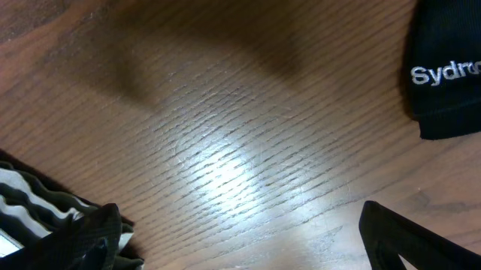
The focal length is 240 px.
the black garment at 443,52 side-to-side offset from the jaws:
99mm right.
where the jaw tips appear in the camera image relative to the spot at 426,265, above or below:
Above.
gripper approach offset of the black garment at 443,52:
51mm.
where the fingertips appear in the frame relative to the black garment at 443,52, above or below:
Below.
